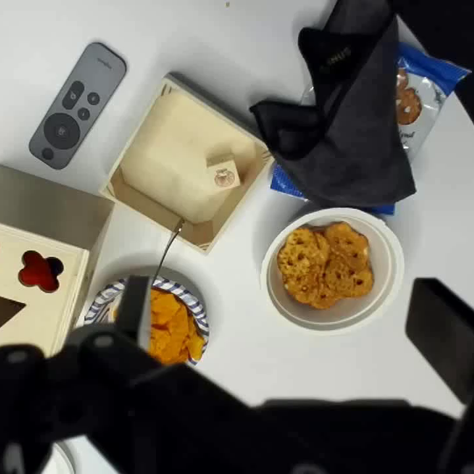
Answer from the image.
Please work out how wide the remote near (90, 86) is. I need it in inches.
~1.8 inches
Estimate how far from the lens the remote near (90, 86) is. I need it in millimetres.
~501 millimetres
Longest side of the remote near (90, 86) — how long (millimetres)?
~139 millimetres
